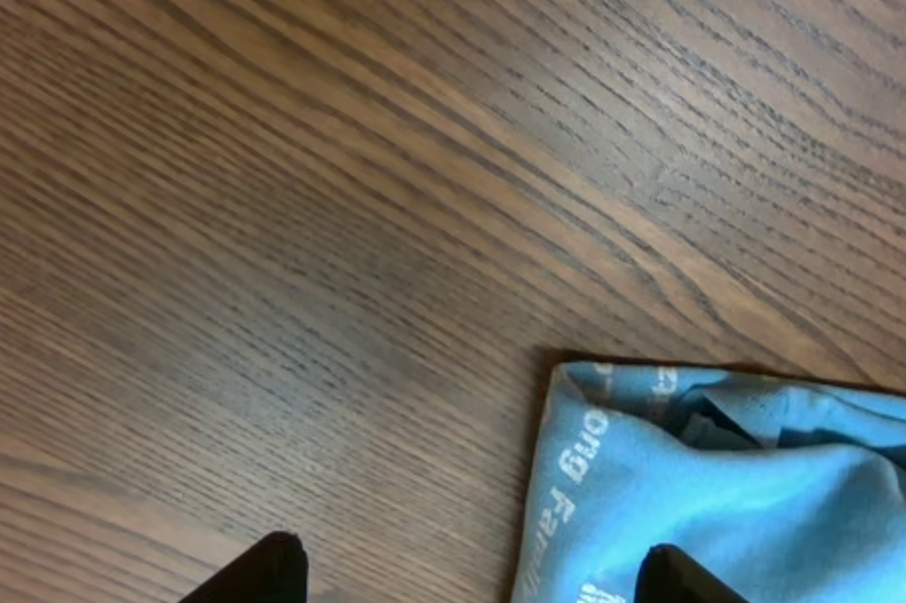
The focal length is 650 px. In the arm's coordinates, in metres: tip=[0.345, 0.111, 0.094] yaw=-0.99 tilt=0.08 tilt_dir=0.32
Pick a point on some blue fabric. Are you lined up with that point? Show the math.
Blue fabric: at (900, 517)
Going straight down, the gripper lands at: (467, 325)
Error right in the picture ≈ 0.130 m
Error up in the picture ≈ -0.055 m
Picture right, in the arm's axes = (cos(yaw), sin(yaw)) = (cos(-0.99), sin(-0.99)) = (0.549, -0.836)
Picture up, in the arm's axes = (-sin(yaw), cos(yaw)) = (0.836, 0.549)
Move = error right × picture right + error up × picture up = 0.130 × (0.549, -0.836) + (-0.055) × (0.836, 0.549) = (0.025, -0.139) m
New position = tip + move = (0.345, 0.111) + (0.025, -0.139) = (0.370, -0.028) m
Length of the move = √(0.025² + (-0.139)²) = 0.141 m
Lined up (within 0.02 m)? 0.141 ≥ 0.02, so no
